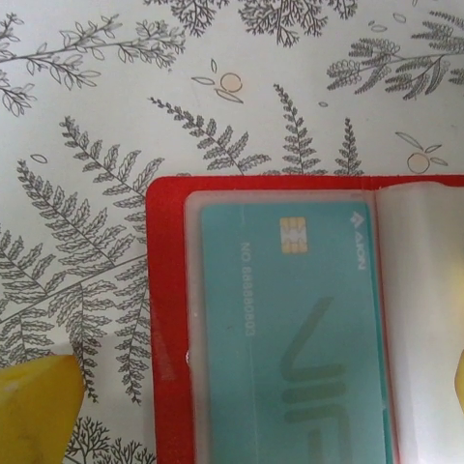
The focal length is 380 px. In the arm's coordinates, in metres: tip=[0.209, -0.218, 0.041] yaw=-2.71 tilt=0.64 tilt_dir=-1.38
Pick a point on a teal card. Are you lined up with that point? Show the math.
Teal card: pixel (292, 338)
Where the gripper would land, going straight down: (258, 359)
Error right in the image ≈ 0.011 m
Error up in the image ≈ 0.006 m
Image right, in the arm's axes = (cos(yaw), sin(yaw)) = (cos(-2.71), sin(-2.71)) = (-0.908, -0.418)
Image up, in the arm's axes = (-sin(yaw), cos(yaw)) = (0.418, -0.908)
Move = error right * image right + error up * image up = 0.011 * (-0.908, -0.418) + 0.006 * (0.418, -0.908) = (-0.007, -0.010) m
Goal = tip + move = (0.209, -0.218) + (-0.007, -0.010) = (0.202, -0.228) m
Distance to move = sqrt((-0.007)^2 + (-0.010)^2) = 0.012 m
Lined up (within 0.02 m)? 0.012 < 0.02, so yes
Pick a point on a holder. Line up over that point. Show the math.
Holder: pixel (166, 319)
Where the gripper would land, going straight down: (258, 359)
Error right in the image ≈ -0.026 m
Error up in the image ≈ 0.012 m
Image right, in the arm's axes = (cos(yaw), sin(yaw)) = (cos(-2.71), sin(-2.71)) = (-0.908, -0.418)
Image up, in the arm's axes = (-sin(yaw), cos(yaw)) = (0.418, -0.908)
Move = error right * image right + error up * image up = -0.026 * (-0.908, -0.418) + 0.012 * (0.418, -0.908) = (0.029, 0.000) m
Goal = tip + move = (0.209, -0.218) + (0.029, 0.000) = (0.238, -0.218) m
Distance to move = sqrt(0.029^2 + 0.000^2) = 0.029 m
Already lined up (within 0.02 m)? 0.029 >= 0.02, so no
